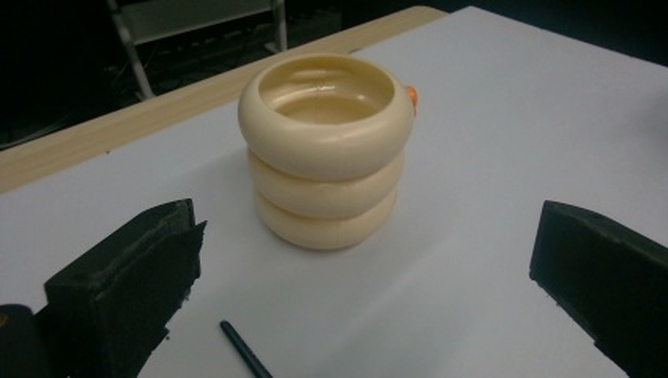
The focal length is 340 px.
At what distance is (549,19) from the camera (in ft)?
2.032

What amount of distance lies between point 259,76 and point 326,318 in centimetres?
15.0

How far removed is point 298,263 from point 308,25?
2327mm

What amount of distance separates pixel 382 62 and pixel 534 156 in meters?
0.218

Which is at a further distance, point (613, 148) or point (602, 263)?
point (613, 148)

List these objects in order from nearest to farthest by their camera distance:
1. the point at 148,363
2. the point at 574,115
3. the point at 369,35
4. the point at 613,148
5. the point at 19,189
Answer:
the point at 148,363, the point at 19,189, the point at 613,148, the point at 574,115, the point at 369,35

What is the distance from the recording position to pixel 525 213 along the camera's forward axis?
10.55 inches

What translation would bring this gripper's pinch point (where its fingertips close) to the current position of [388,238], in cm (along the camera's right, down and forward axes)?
(2.9, 2.8, 13.3)

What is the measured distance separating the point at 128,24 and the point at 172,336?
158.9 cm

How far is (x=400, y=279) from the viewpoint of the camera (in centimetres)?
22.5

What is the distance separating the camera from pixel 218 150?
30.6 centimetres

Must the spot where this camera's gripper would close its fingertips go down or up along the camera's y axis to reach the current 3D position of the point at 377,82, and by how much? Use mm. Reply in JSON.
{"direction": "up", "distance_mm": 76}

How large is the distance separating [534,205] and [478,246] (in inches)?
2.79

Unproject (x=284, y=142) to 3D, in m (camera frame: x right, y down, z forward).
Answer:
(-0.025, -0.024, 0.174)

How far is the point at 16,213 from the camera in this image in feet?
0.819

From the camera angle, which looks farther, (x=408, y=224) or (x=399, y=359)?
(x=408, y=224)

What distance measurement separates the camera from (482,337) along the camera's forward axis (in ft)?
0.657

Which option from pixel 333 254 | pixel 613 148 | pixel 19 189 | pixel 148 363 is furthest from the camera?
pixel 613 148

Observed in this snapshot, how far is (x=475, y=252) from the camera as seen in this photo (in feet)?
0.790

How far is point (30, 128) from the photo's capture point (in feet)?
4.249

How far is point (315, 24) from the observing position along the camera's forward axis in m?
2.287

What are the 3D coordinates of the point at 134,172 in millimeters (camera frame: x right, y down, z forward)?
(-166, -14, 283)

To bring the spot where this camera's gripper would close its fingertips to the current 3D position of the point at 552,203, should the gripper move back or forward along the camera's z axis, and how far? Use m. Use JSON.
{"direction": "back", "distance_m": 0.032}

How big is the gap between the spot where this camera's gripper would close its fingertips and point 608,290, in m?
0.066

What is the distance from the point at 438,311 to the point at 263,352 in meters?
0.107

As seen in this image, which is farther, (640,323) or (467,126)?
(467,126)

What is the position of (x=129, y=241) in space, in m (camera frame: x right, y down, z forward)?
(-0.039, 0.010, 0.064)
